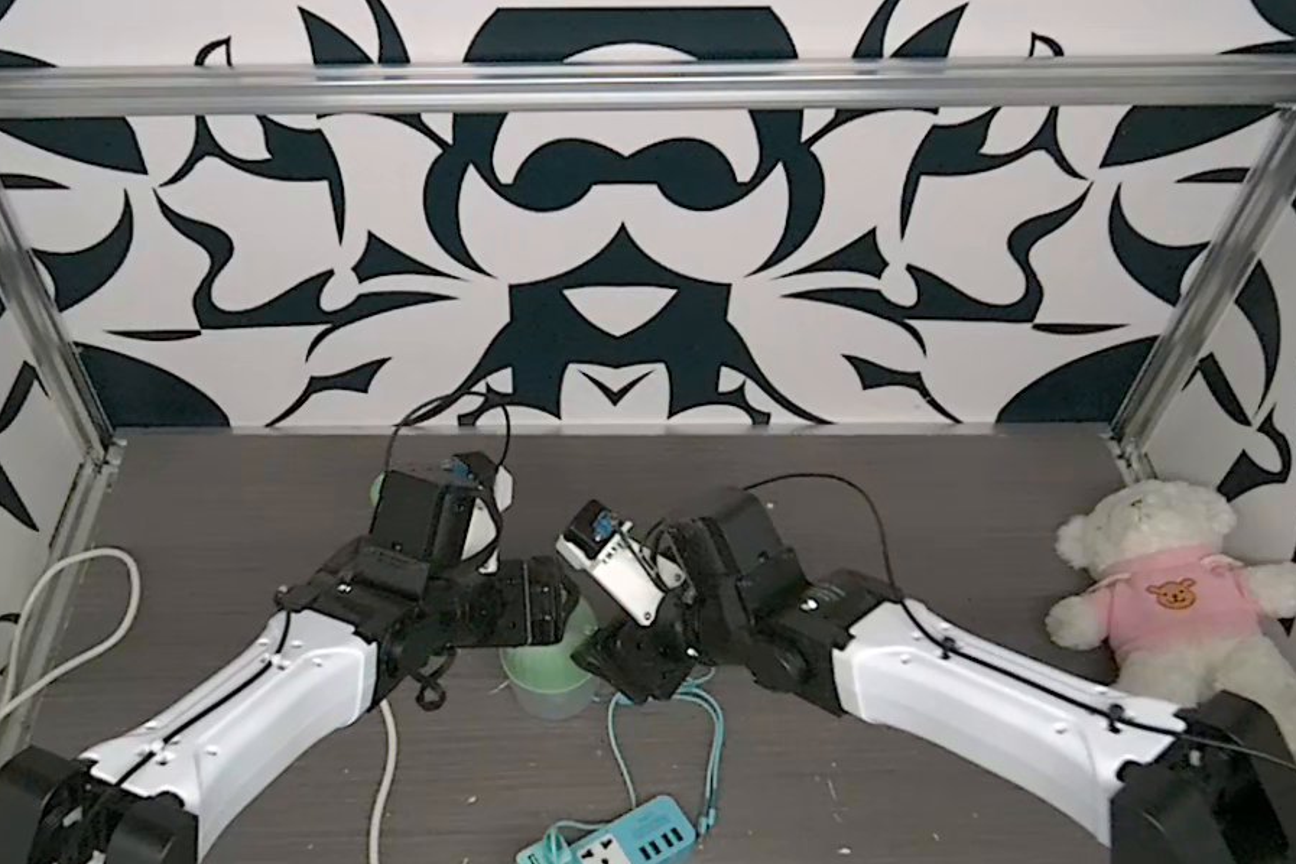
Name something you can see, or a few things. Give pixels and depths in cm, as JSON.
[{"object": "teal power strip", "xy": [640, 848], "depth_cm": 88.7}]
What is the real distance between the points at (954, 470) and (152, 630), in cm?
87.7
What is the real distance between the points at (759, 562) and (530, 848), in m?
0.31
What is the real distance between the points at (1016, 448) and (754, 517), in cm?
68.3
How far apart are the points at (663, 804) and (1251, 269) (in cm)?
77.7
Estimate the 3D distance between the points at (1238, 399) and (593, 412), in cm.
65.6
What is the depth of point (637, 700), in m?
0.82
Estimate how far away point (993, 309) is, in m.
1.17
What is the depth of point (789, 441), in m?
1.25
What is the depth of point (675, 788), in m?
0.94
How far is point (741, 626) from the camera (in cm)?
68.9
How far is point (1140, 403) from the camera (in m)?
1.22
